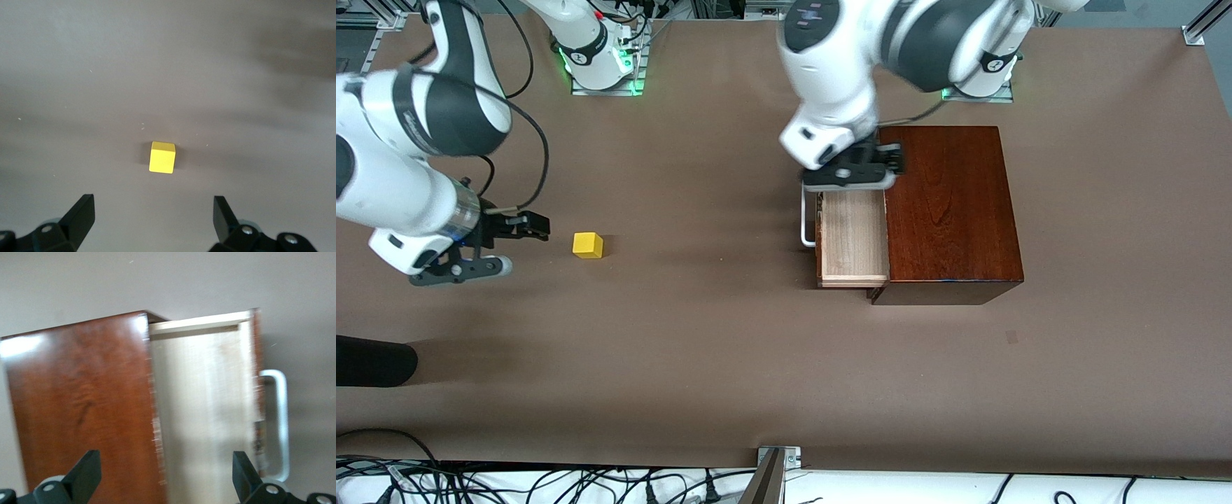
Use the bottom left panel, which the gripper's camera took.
1. Depth of the open tray at column 204, row 419 from the viewer (mm)?
Approximately 369 millimeters.
2. What is the depth value of the box at column 79, row 413 (mm)?
Its depth is about 335 millimeters.
3. 200 millimeters: is the handle at column 283, row 419 farther than that from the camera? (yes/no)
yes
4. Estimate the distance between the camera and the point at column 239, row 358. Answer in mm.
The camera is 343 millimeters from the point at column 239, row 358.
5. What's the distance from my viewpoint to the point at column 26, row 432 (mm)?
Roughly 373 millimeters.
6. Depth estimate for the point at column 318, row 405, please. Answer in mm.
It's 425 millimeters away.
7. how far apart the box at column 79, row 413 and the handle at column 283, row 419
Answer in mm.
I get 378 millimeters.
8. Of the point at column 248, row 431 and the point at column 78, row 265, which has the smaller depth?
The point at column 248, row 431, it seems.
